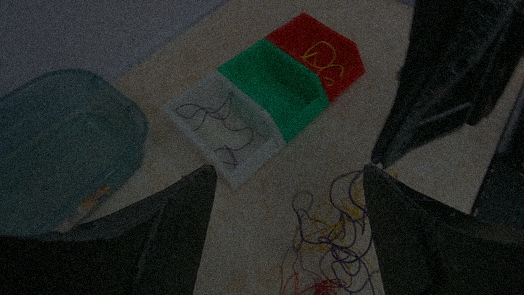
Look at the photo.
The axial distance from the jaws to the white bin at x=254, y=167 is 190 millimeters.
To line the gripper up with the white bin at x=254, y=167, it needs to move 57 millimeters to the left.
